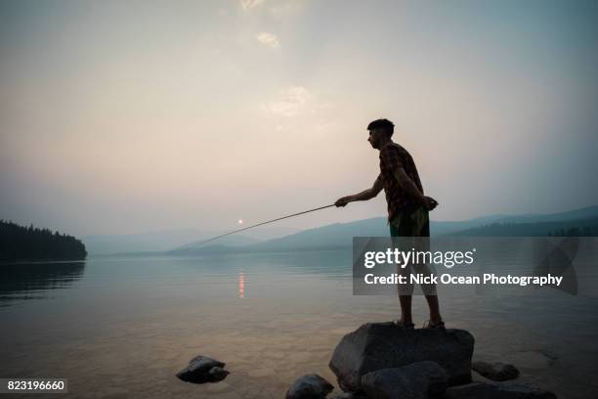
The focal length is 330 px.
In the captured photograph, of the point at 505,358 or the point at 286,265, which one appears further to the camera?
the point at 286,265

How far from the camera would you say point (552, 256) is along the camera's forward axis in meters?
51.5

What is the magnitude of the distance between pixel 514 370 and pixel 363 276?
958 inches

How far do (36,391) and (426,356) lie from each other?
618cm

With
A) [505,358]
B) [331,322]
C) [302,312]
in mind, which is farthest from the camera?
[302,312]

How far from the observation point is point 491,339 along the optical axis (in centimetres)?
763

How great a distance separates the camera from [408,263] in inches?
190

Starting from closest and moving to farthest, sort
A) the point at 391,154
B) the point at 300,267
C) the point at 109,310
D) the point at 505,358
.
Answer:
the point at 391,154, the point at 505,358, the point at 109,310, the point at 300,267

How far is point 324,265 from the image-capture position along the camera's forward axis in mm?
46406

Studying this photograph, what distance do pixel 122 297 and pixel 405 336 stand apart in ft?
59.9

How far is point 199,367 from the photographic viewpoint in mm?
5715

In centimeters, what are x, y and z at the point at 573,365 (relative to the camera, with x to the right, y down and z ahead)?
(465, 281, 565)

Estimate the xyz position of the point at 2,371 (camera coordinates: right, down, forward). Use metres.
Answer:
(-5.80, 3.35, 6.52)

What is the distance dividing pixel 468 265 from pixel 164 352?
44337 mm

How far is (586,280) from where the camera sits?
20953mm

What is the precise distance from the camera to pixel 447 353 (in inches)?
199

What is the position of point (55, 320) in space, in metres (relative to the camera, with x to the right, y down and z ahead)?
(-8.91, 4.41, 12.18)

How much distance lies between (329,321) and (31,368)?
7230 mm

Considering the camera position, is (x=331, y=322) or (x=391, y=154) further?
(x=331, y=322)

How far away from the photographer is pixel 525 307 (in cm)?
1177

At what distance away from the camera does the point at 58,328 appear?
35.2 ft

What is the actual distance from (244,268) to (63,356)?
1671 inches

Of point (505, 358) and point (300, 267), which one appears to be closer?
point (505, 358)
